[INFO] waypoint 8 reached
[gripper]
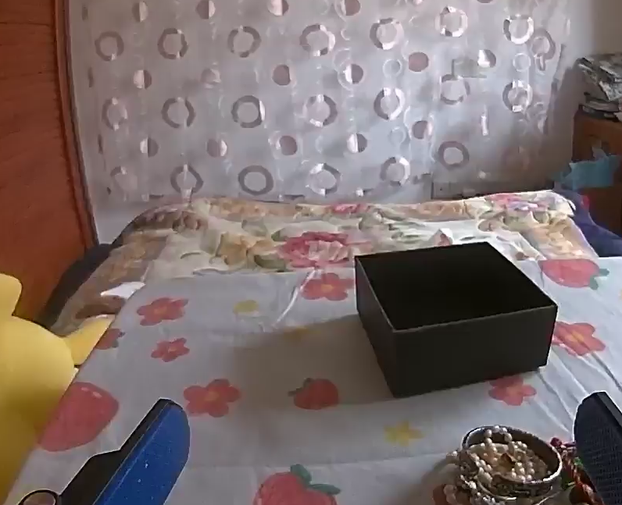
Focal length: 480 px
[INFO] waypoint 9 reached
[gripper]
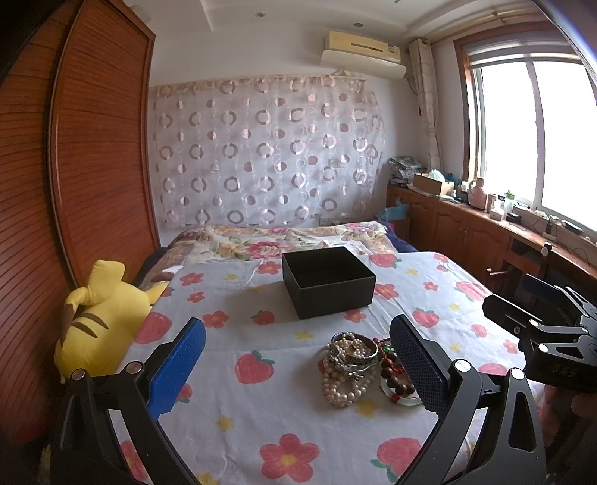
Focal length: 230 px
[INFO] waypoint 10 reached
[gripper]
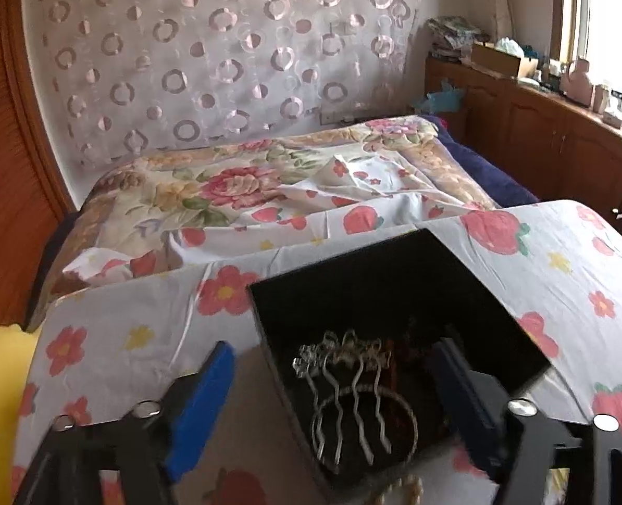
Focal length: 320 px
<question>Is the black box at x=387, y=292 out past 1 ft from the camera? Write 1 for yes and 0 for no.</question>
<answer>0</answer>
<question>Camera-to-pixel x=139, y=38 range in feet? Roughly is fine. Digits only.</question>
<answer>4</answer>
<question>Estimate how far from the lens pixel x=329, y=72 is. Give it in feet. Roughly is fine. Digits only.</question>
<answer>6</answer>
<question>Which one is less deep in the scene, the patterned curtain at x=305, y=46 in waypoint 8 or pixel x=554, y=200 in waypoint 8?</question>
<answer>pixel x=554, y=200 in waypoint 8</answer>
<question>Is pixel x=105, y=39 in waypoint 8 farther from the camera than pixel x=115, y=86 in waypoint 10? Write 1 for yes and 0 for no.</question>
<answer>1</answer>
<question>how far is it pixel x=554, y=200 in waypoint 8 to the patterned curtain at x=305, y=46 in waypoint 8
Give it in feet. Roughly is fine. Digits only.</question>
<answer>4</answer>
